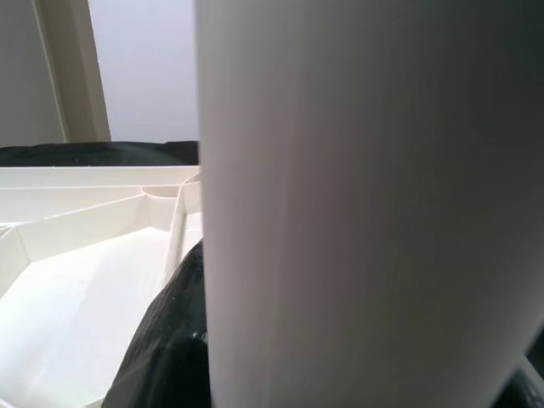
**Report the depth value at the point at (428, 280). Answer in millimetres. Roughly is fine.**
52 millimeters.

**I need the actual distance from the point at (427, 144) to the point at (46, 316), not the on-screen one. Answer in millimetres. Roughly is fine.**
209 millimeters.

**whats closer to the camera the point at (46, 316) or the point at (427, 144)**
The point at (427, 144).

**distance camera the point at (506, 274)
Answer in millimetres. Roughly is fine.**
52 millimeters.

**Depth reading at the point at (140, 278) in millimetres? Roughly is fine.**
215 millimeters.

